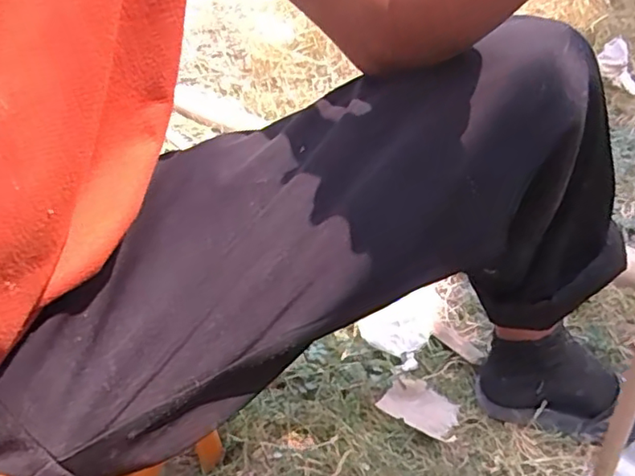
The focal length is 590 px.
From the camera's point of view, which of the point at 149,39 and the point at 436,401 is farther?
the point at 436,401

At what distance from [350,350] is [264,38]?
772mm

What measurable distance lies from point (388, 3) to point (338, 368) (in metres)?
0.49

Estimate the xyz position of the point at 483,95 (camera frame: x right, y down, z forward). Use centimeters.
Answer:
(10.1, -8.7, 36.1)

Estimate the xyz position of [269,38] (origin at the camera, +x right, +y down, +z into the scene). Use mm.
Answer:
(-102, -425, 1269)

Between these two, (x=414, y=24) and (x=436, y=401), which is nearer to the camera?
(x=414, y=24)

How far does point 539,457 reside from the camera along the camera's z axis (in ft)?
2.22

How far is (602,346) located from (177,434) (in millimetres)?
601

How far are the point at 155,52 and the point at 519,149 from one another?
22.0 cm

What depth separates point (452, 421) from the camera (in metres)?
0.71

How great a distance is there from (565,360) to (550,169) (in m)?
0.37

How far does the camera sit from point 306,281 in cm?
35.6

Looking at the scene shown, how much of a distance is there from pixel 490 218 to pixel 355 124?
106 millimetres

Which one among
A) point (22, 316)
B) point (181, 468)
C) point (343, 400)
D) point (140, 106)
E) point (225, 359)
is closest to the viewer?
point (22, 316)

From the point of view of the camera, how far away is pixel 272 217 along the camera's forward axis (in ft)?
1.18

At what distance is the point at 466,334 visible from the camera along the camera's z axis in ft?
2.64

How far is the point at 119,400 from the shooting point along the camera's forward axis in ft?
1.09

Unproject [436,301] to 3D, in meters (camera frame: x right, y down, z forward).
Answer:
(0.155, 0.082, 0.772)

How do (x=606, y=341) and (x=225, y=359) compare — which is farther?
(x=606, y=341)

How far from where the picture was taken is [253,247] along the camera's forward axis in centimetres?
35.8

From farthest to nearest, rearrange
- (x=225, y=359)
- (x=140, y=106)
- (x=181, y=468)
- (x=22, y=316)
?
(x=181, y=468) → (x=225, y=359) → (x=140, y=106) → (x=22, y=316)

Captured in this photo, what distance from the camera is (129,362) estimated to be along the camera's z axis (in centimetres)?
33.9

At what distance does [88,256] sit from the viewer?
0.31 m
